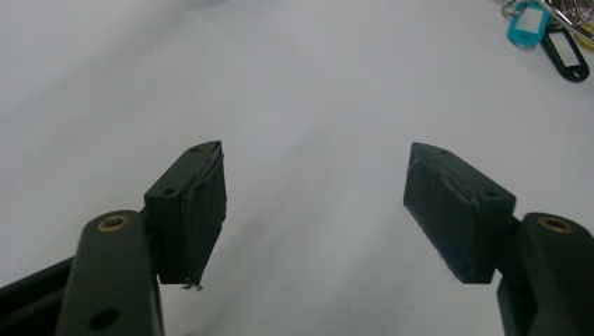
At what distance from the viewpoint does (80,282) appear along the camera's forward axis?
56 millimetres

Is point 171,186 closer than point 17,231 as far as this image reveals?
Yes

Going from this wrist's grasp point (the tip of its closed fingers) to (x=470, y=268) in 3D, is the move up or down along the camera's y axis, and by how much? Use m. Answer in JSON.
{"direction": "down", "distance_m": 0.031}

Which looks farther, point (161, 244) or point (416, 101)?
point (416, 101)

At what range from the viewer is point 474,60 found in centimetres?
20.7

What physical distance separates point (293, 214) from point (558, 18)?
239 mm

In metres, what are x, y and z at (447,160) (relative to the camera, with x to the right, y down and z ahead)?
(0.045, -0.002, 0.092)

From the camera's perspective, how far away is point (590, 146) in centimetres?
19.3

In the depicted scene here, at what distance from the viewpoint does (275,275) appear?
0.145 meters

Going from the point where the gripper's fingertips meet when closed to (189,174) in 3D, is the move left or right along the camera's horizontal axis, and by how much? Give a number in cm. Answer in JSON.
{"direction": "left", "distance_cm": 3.4}

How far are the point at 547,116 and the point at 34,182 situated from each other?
29.8 centimetres

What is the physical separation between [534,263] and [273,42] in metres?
0.176

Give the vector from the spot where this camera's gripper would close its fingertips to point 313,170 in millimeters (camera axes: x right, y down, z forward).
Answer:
(4, 6, 58)

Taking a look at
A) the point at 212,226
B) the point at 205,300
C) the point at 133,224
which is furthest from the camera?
the point at 205,300

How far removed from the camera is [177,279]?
0.078 meters

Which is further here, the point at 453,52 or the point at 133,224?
the point at 453,52

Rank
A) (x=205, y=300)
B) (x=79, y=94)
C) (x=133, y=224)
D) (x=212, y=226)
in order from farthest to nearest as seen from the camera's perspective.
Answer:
(x=79, y=94)
(x=205, y=300)
(x=212, y=226)
(x=133, y=224)

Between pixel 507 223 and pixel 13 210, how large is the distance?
0.195 m

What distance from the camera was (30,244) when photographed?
0.136m

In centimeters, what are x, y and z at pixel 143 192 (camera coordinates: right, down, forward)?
(-7.6, 1.2, 15.1)

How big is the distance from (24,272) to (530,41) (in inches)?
12.72

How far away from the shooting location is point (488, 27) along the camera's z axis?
220mm

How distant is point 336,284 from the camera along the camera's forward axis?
0.147 m

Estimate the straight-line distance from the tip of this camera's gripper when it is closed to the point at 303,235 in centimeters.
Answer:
5.9

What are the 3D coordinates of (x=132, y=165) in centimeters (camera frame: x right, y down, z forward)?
(-8.4, -0.1, 15.5)

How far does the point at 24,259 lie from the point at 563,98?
0.322m

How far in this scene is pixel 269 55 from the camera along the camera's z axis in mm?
189
